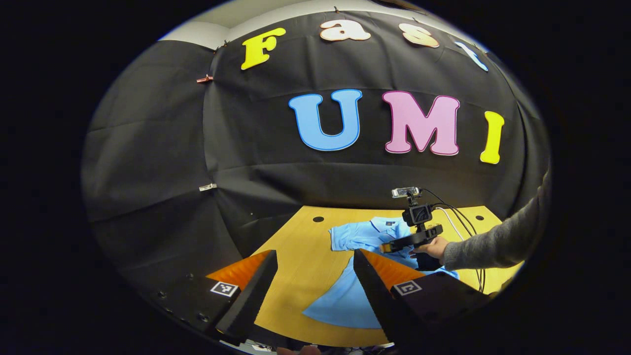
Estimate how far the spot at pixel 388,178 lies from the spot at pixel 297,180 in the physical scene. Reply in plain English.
They're about 429 millimetres apart.
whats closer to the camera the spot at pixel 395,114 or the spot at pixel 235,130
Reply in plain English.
Pretty sure it's the spot at pixel 395,114.
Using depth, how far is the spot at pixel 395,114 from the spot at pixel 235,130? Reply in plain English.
About 748 millimetres.
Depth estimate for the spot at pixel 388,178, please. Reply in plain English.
It's about 643 millimetres away.
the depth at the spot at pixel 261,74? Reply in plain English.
Close to 575 millimetres.
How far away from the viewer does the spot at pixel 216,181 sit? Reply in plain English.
About 700 millimetres.
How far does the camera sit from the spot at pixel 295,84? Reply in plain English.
I'd estimate 571 millimetres.
